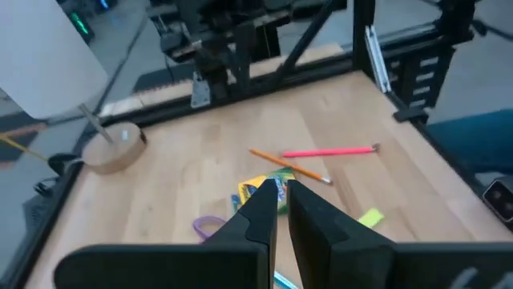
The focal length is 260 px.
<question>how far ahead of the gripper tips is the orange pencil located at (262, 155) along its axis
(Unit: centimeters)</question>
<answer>Roughly 38.1 centimeters.</answer>
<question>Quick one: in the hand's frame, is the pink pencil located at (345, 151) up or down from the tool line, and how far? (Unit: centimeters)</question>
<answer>For the arm to point straight at the pink pencil located at (345, 151), its up/down shift in the end effector's frame is 11.5 centimeters down.</answer>
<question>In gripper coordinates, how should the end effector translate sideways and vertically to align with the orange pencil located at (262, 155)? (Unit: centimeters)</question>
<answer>You'd move 0.4 centimeters to the left and 13.6 centimeters down.</answer>
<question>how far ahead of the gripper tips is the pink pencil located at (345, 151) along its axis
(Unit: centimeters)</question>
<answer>Roughly 35.0 centimeters.</answer>
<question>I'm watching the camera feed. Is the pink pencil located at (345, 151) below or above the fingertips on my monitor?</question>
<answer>In the picture, the pink pencil located at (345, 151) is above the fingertips.</answer>
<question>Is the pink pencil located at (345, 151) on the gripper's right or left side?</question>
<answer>Right, that's it.</answer>
